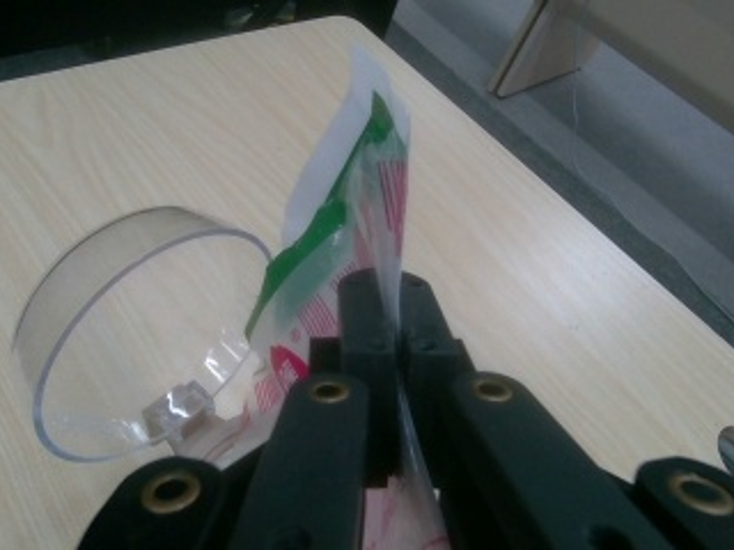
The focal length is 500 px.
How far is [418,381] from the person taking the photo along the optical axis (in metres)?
0.080

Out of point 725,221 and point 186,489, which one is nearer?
point 186,489

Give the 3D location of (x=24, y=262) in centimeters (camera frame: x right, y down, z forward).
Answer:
(-21.0, -0.8, 28.9)

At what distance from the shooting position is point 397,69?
1.686 feet

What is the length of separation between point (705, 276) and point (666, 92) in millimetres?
971

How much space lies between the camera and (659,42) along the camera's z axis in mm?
1389

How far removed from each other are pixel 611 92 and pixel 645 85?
0.224 m

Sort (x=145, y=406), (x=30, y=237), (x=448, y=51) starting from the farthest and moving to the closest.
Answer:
(x=448, y=51)
(x=30, y=237)
(x=145, y=406)

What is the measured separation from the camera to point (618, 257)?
0.443 meters

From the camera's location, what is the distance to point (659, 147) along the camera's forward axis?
1846 millimetres

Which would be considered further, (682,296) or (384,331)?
(682,296)

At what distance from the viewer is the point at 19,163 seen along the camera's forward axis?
32.7 centimetres

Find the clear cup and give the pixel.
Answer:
(131, 333)

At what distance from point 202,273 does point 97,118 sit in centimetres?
16.4

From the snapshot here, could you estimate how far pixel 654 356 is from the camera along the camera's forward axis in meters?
0.391

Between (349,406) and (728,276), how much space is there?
5.985ft

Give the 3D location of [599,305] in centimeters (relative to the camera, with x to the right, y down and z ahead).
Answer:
(18.2, 2.4, 40.5)

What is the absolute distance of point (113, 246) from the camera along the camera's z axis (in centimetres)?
11.2
